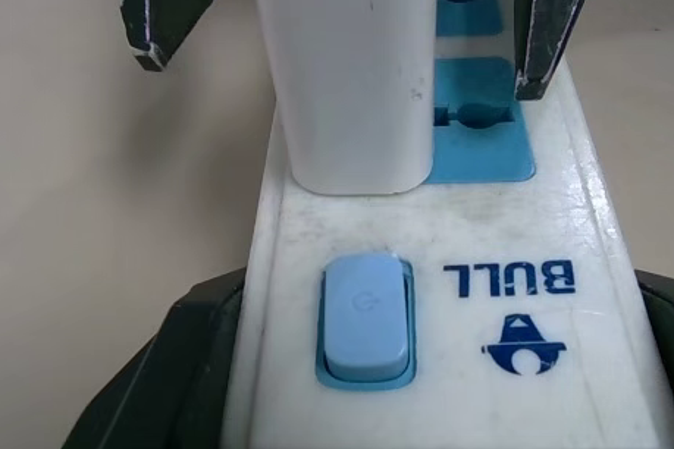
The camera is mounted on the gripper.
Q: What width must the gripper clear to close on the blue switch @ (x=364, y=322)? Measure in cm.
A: 1.1
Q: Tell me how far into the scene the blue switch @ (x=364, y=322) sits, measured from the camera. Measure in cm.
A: 7.4
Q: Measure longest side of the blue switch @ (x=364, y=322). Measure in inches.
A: 0.7
